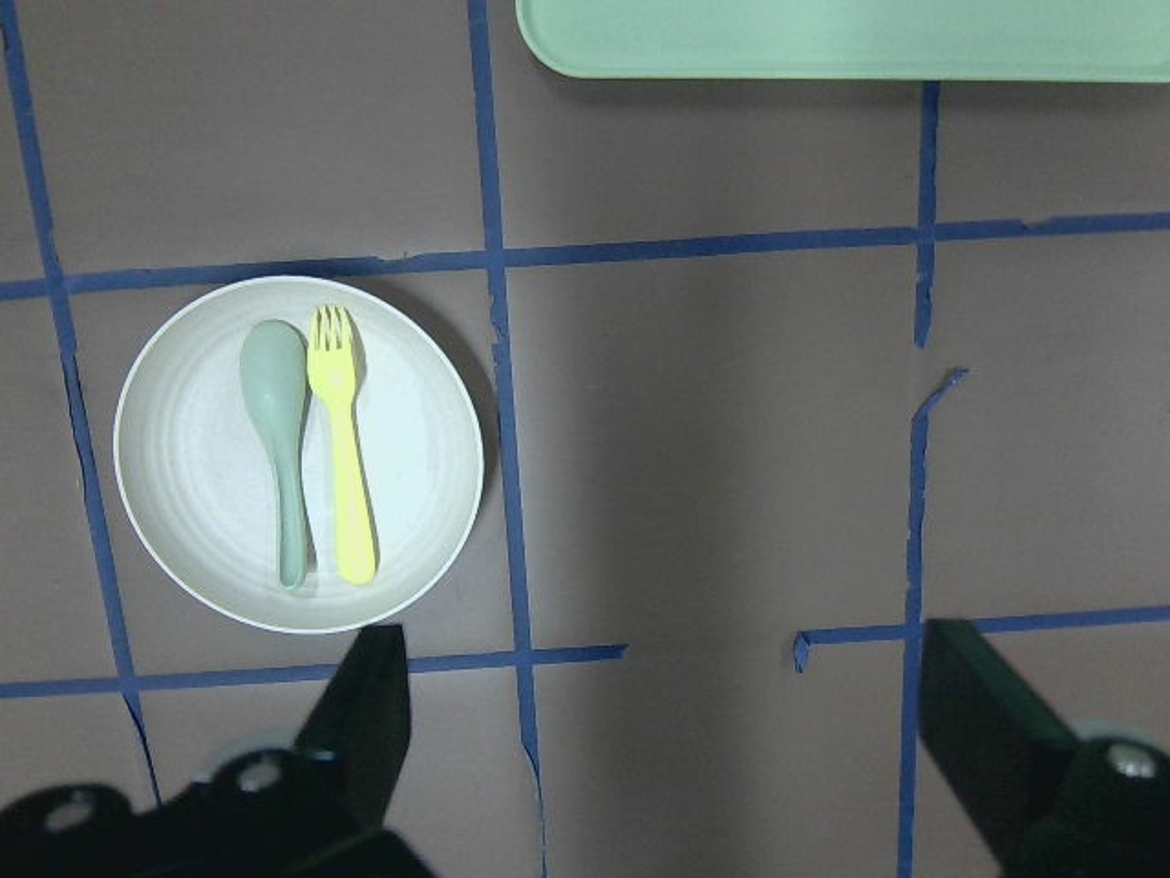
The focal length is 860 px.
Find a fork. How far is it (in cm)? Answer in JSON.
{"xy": [331, 346], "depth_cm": 45.9}
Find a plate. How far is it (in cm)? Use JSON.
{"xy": [196, 489], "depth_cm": 48.5}
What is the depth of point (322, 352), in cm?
45.9
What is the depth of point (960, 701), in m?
0.128
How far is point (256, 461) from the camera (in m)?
0.485
